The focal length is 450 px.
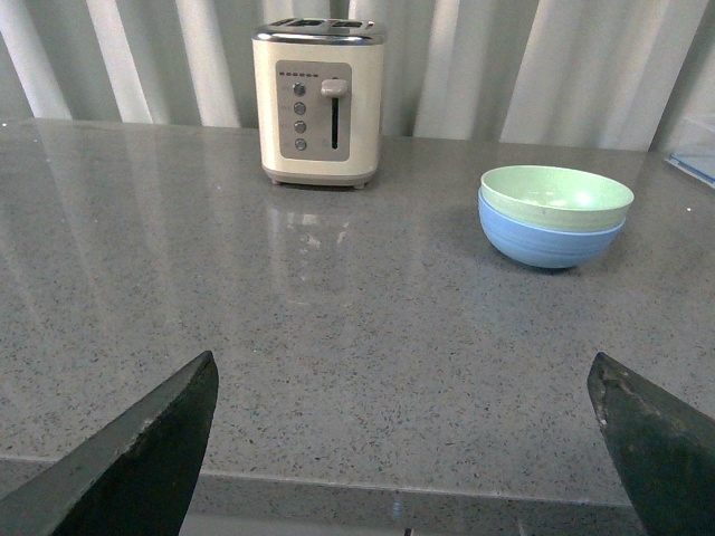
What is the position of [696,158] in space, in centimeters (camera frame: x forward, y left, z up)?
(73.1, -56.2, 19.3)

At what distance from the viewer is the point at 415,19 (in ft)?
2.33

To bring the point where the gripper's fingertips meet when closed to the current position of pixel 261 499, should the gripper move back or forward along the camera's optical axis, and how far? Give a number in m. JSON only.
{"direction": "forward", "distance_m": 0.138}

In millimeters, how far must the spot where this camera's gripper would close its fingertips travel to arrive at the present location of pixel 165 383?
49

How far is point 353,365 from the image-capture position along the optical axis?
306 mm

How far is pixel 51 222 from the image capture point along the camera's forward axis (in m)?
0.48

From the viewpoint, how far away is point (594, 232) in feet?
1.21

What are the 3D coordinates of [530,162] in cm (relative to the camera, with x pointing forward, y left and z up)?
(71.2, -27.7, 18.0)

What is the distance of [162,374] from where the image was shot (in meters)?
0.29

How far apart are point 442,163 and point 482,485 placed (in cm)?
54.0

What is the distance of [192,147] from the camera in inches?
28.06

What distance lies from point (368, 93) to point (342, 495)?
417 millimetres

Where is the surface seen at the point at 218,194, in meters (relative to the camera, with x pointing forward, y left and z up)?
(0.552, 0.172, 0.099)

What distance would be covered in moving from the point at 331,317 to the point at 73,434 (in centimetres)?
18.2

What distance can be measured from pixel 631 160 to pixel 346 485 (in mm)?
751

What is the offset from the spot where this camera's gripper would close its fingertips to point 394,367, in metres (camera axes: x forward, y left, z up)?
(0.204, -0.017, -0.042)

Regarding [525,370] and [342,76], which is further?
[342,76]

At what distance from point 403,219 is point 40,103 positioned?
751 millimetres

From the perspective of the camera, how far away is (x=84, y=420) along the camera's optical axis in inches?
10.27

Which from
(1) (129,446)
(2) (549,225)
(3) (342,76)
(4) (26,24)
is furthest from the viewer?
(4) (26,24)

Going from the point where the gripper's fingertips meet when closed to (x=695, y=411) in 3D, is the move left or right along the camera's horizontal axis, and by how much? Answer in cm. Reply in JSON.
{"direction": "right", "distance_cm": 5.2}

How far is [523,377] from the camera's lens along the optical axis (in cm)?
30.1

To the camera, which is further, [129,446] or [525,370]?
[525,370]

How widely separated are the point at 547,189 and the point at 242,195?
35.3 centimetres

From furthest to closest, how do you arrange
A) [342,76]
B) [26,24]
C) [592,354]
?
[26,24] → [342,76] → [592,354]

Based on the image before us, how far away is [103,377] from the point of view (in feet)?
0.95
